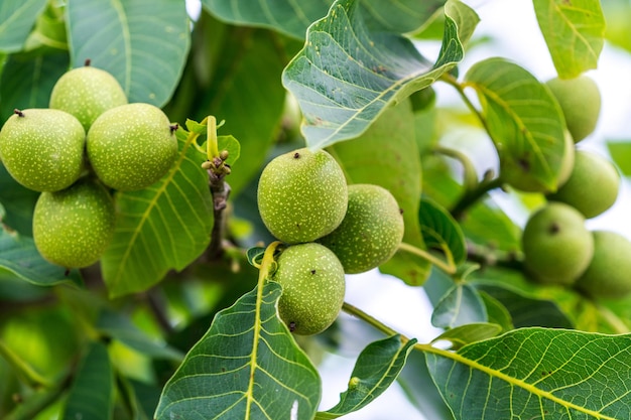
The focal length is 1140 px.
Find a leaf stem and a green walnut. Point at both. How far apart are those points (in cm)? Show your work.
Leaf stem: pixel (428, 257), depth ≈ 59.2 cm
Green walnut: pixel (302, 195), depth ≈ 48.9 cm
Difference in the image plane ≈ 7.1 cm
Depth difference = 59.2 − 48.9 = 10.3 cm
Total distance = √(difference in the image plane² + depth difference²) = √(7.1² + 10.3²) = 12.5 cm
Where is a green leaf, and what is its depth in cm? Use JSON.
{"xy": [397, 179], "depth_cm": 61.2}
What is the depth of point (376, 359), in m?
0.514
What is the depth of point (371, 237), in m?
0.514
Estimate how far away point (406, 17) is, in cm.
60.8
